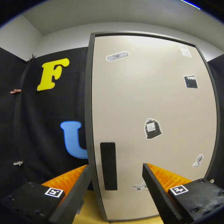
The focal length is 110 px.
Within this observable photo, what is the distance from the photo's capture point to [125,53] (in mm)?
246

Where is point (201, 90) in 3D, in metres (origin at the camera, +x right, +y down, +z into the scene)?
(0.241, -0.072, 0.220)

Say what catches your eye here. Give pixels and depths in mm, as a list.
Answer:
- dark vertical handle (108, 165): 224 mm
- shoe cabinet (154, 104): 229 mm

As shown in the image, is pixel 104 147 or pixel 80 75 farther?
pixel 80 75

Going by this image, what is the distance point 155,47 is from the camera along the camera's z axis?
0.243 metres

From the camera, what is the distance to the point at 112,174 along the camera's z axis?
0.727 ft

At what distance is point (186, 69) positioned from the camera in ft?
0.752

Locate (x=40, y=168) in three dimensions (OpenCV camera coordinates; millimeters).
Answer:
(-584, 510, 636)

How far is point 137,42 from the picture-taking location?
24.8 cm

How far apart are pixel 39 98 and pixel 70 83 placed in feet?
0.925

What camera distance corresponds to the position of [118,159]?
224mm

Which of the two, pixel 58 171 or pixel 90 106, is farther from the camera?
pixel 58 171

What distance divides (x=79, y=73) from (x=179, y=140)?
0.763 metres

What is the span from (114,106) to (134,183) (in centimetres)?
22.1

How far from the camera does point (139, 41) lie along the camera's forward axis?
0.248 metres

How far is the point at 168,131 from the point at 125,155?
4.51 inches

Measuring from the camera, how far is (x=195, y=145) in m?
0.209
